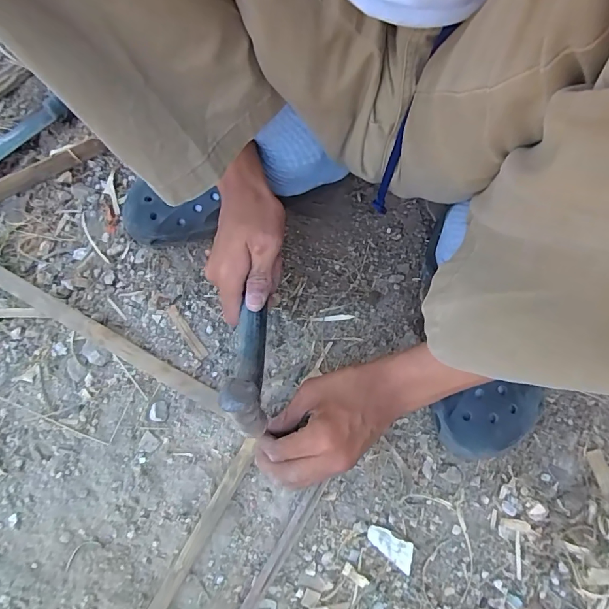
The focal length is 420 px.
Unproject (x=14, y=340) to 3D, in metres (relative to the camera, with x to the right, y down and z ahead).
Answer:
(-0.322, 0.039, 0.461)

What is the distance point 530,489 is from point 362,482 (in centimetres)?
16.0

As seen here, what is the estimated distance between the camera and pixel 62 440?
426mm

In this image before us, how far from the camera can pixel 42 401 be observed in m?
0.443

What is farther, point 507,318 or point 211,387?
point 211,387

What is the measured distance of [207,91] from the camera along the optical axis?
0.307 m

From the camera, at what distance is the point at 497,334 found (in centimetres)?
24.1

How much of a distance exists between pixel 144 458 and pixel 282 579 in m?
0.179

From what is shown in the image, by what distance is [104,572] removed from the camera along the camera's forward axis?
39.7cm

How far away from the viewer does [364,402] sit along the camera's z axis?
37.6cm

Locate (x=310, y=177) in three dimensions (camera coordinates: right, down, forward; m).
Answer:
(0.007, -0.141, 0.465)

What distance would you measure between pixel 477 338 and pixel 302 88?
214mm

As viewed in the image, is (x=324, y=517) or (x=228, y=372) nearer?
(x=324, y=517)

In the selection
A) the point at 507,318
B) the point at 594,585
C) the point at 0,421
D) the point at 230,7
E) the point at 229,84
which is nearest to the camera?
the point at 507,318

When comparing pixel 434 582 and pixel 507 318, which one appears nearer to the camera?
pixel 507 318

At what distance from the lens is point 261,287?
39.3cm

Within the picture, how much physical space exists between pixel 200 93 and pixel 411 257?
307 millimetres

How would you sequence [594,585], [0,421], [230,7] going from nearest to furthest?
[230,7], [594,585], [0,421]

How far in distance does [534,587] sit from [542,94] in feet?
1.408

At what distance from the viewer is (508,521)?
40.8 cm

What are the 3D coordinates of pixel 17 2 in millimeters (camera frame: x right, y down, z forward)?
(-147, -154, 211)

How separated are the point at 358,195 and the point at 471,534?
39.7 cm

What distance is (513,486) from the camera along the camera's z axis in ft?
1.357
